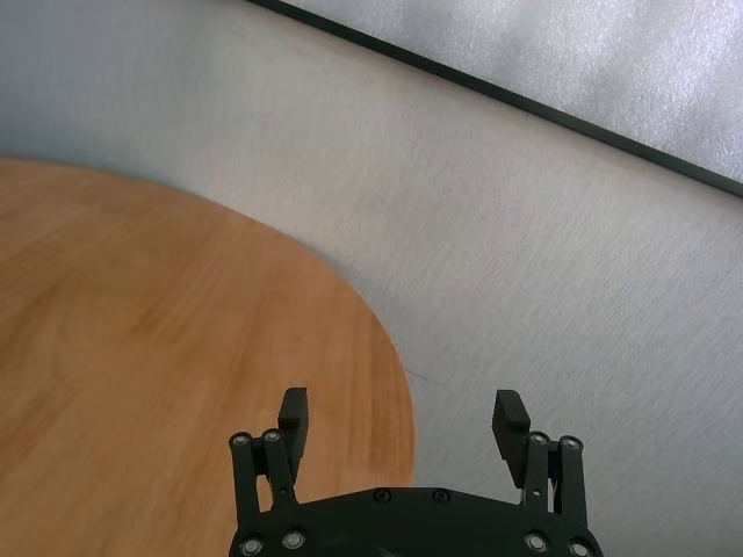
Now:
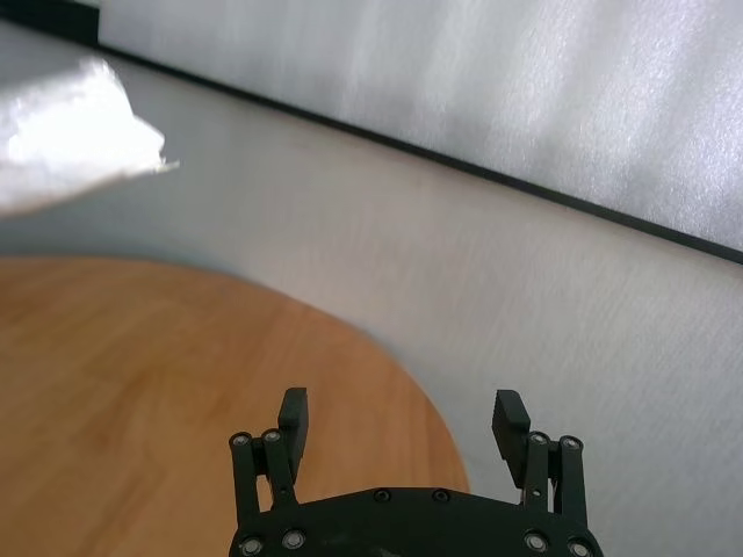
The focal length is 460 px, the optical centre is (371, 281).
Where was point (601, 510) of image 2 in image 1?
[539, 421]
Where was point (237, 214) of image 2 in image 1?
[167, 113]
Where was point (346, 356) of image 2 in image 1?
[290, 272]
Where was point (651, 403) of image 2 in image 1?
[595, 320]
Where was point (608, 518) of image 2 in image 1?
[545, 428]
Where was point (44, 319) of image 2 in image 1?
out of view
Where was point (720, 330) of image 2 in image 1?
[668, 248]
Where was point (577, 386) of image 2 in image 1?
[525, 304]
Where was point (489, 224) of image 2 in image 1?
[445, 131]
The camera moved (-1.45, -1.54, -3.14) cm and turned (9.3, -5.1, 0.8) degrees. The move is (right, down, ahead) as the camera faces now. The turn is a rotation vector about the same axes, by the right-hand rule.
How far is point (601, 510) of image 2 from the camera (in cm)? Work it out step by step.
Match in image 1: (539, 421)
Lens distortion: small
Corrected for the turn = (539, 421) rotated by (-9.3, 5.1, -0.8) degrees = (603, 512)
Parallax in x = 603 − 601 = 2 px, too small to triangulate
Depth ≈ 57.2 cm
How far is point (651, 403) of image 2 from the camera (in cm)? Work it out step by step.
Match in image 1: (595, 320)
Lens distortion: small
Corrected for the turn = (595, 320) rotated by (-9.3, 5.1, -0.8) degrees = (657, 397)
Parallax in x = 657 − 651 = 6 px, too small to triangulate
Depth ≈ 52.1 cm
